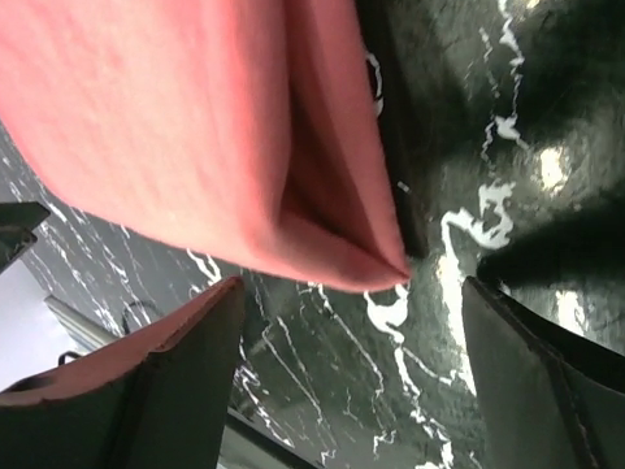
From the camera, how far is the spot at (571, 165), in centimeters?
10.6 cm, roughly.
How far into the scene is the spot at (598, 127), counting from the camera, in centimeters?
About 9.8 cm from the camera.
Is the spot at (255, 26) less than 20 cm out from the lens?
yes
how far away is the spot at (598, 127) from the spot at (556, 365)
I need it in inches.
My estimate is 2.0 in.
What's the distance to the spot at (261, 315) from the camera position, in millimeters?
271 mm from the camera.
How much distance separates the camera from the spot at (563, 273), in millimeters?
I'd estimate 124 mm.
